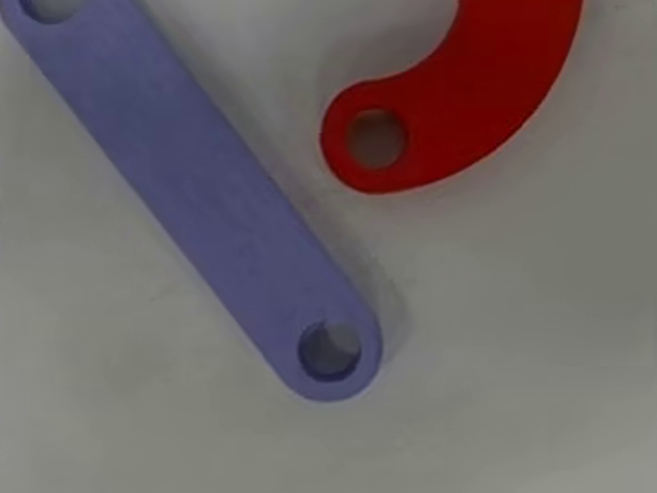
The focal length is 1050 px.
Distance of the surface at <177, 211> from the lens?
Its depth is about 0.16 m.
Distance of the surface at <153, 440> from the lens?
Its depth is about 0.18 m.
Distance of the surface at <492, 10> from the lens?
Its depth is about 0.16 m.
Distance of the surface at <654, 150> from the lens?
Its depth is about 0.17 m.
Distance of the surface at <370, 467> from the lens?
Its depth is about 0.18 m.
